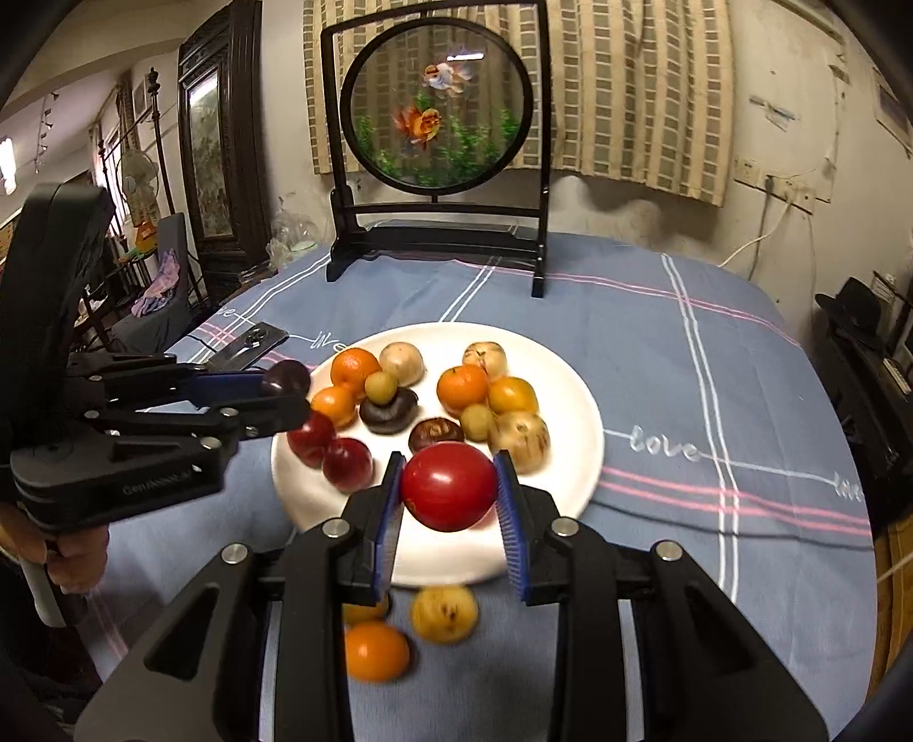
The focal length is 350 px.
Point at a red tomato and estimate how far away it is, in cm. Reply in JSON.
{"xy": [448, 487], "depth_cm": 10.0}
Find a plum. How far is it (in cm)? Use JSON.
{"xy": [285, 378], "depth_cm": 16.3}
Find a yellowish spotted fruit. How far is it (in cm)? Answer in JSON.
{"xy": [443, 614], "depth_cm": 15.1}
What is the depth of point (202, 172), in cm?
119.5
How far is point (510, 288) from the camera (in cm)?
49.3
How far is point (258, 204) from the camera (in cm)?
129.8
